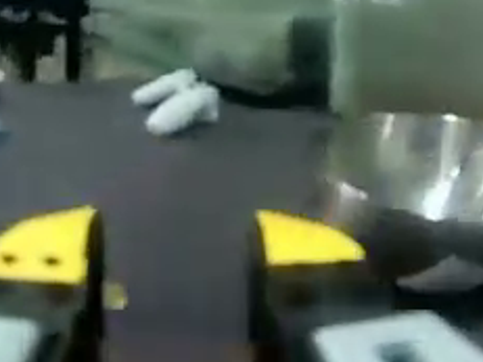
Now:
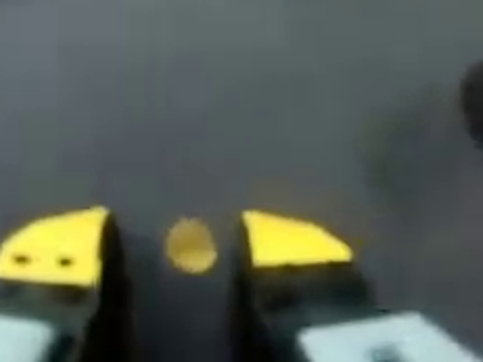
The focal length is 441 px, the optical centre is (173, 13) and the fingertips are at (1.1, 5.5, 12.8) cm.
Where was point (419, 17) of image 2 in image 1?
[288, 170]
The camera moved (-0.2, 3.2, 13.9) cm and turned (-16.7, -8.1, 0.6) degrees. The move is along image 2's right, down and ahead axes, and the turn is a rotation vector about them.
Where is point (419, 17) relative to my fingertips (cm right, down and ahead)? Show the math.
Same point in image 1: (288, 170)
Lens distortion: too large to triangulate
Depth by eye ~ 30.9 cm
Right of the camera ~ 19.3 cm
Down from the camera ~ 0.4 cm
From the fingertips = (right, down, depth) - fingertips = (19.3, 0.4, 30.9) - (1.1, 5.5, 12.8) = (18.2, -5.1, 18.1) cm
Would the fingertips close on that exact spot? no
